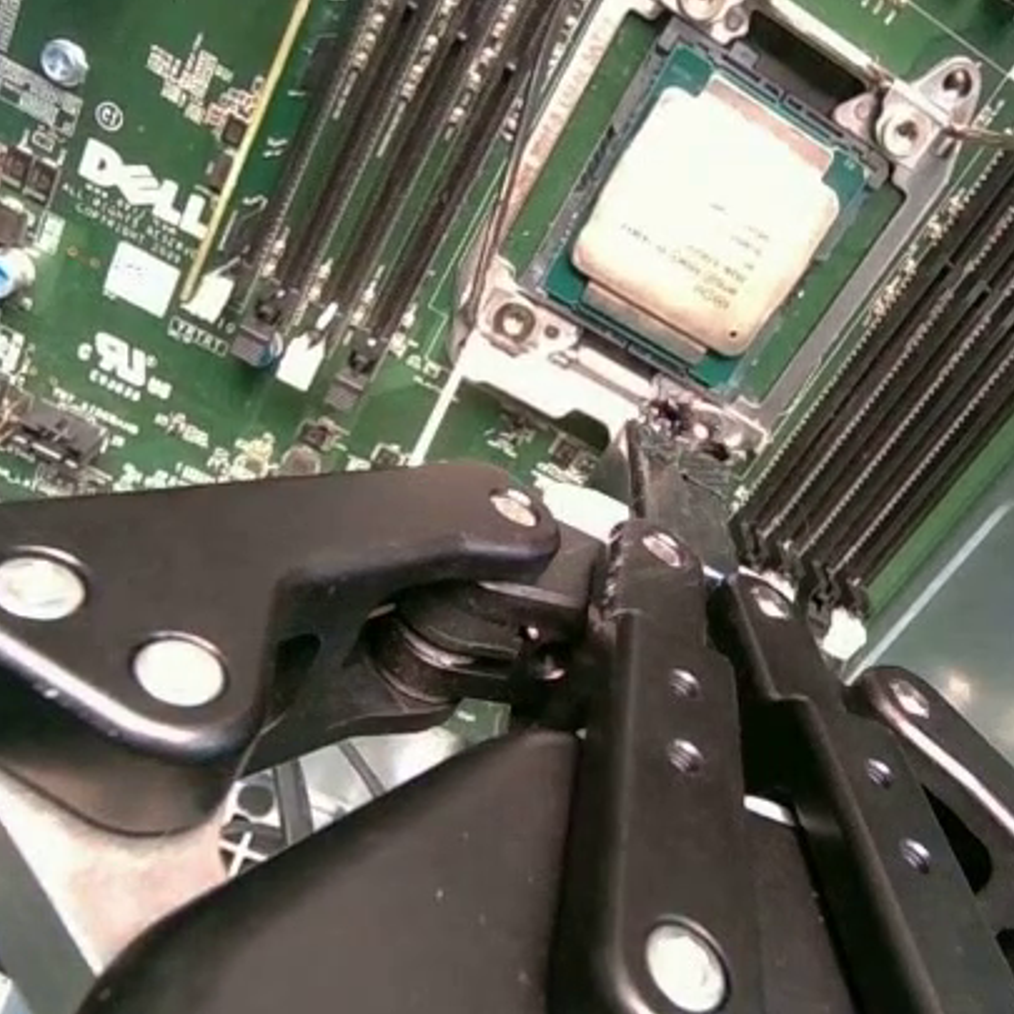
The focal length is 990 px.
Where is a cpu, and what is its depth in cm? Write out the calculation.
Location: (719, 206)
Opposite edges: (648, 311), (776, 119)
Apparent span = √((776 - 648)² + (311 - 119)²) = 231 px
Physical span ≈ 4.3 cm
Depth = focal length × physical span / apparent span = 990 × 4.3 / 231 = 18.4 cm
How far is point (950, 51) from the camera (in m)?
0.185
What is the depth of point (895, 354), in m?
0.211
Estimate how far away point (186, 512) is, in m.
0.084
